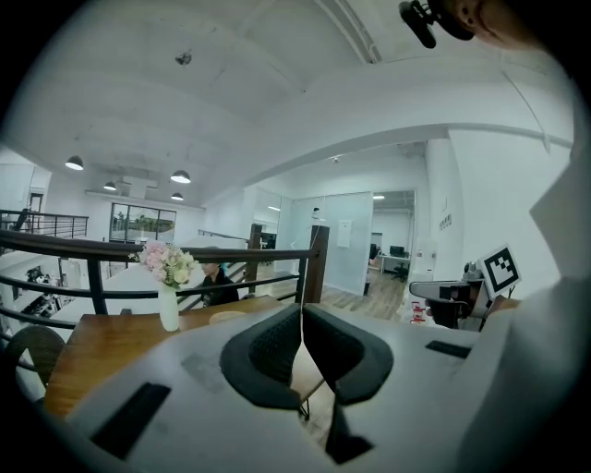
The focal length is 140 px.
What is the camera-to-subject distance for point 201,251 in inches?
24.78

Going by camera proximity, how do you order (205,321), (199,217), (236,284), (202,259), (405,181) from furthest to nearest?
(199,217) → (405,181) → (236,284) → (202,259) → (205,321)

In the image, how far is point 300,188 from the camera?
4140 mm

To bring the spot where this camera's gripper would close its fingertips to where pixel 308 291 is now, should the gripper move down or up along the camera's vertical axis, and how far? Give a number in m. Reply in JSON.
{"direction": "down", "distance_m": 0.556}

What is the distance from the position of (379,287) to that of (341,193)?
2646mm

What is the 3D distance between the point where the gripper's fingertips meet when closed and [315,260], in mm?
1343

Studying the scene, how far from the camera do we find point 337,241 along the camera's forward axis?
3331 millimetres

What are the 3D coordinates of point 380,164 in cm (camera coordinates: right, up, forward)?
(182.3, 156.1, 265.8)

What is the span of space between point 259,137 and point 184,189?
14.599ft

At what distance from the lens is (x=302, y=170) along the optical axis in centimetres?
412.3

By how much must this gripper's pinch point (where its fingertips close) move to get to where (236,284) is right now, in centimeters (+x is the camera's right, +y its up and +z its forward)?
(-39.7, -25.5, 70.2)

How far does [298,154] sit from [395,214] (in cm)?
421.8

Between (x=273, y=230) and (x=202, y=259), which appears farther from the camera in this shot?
(x=273, y=230)

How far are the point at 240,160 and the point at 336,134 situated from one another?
2.42 meters

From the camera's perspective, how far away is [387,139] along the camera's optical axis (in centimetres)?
103.6

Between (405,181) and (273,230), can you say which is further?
(273,230)

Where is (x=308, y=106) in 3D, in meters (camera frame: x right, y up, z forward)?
(0.145, 1.838, 1.581)

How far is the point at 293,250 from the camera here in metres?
1.15

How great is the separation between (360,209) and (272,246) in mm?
2697

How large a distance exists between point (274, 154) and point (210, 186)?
386.8cm

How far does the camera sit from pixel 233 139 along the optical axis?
3002 mm

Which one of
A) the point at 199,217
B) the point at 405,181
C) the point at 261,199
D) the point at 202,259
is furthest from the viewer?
the point at 199,217

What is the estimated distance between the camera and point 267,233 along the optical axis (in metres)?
4.19

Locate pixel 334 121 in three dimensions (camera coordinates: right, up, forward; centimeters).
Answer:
(40.6, 128.4, 129.9)

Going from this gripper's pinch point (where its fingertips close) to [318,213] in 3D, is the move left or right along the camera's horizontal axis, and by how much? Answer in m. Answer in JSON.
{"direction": "right", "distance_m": 0.187}

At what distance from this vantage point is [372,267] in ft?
15.89

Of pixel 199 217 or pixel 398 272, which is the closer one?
pixel 398 272
